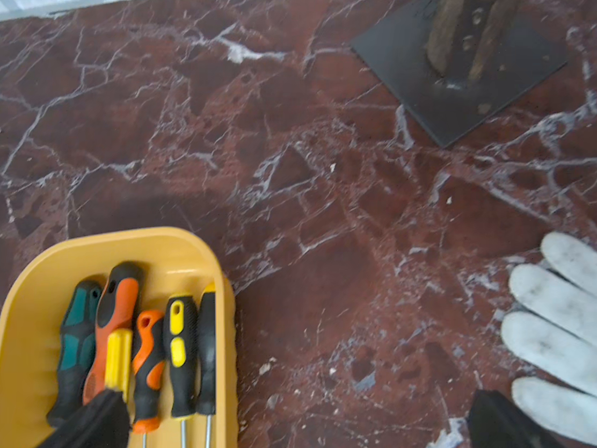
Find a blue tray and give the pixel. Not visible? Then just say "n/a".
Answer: n/a
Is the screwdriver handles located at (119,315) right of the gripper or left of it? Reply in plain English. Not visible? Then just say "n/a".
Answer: left
